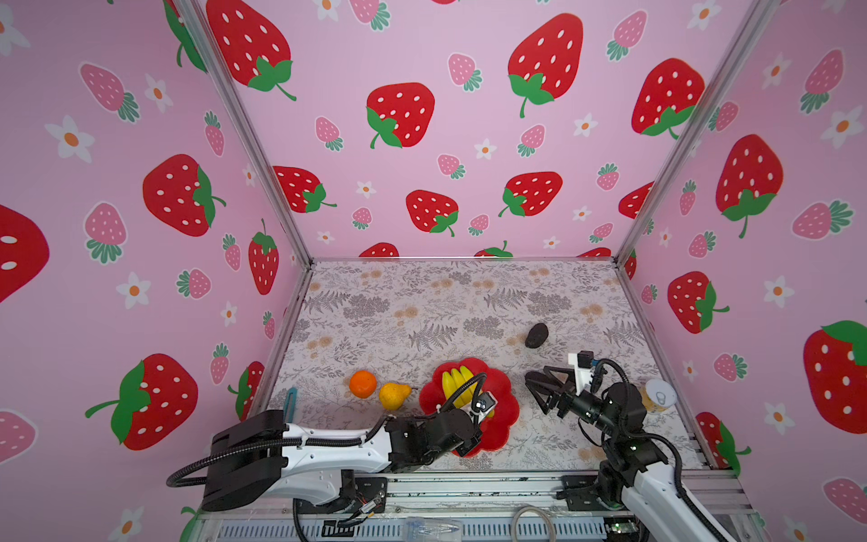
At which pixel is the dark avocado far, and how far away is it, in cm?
(537, 334), 99.5 cm
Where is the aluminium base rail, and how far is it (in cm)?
(387, 506), 74.3 cm
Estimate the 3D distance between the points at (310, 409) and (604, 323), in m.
0.92
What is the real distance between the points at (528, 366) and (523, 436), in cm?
20.1
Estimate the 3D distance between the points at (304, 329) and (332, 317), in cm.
9.1
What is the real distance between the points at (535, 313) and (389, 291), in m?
0.50
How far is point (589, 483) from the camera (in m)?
0.77
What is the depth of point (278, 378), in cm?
94.9
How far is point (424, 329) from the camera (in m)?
1.05
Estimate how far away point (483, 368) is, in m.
0.92
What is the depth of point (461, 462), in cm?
80.4
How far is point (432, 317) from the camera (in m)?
1.08
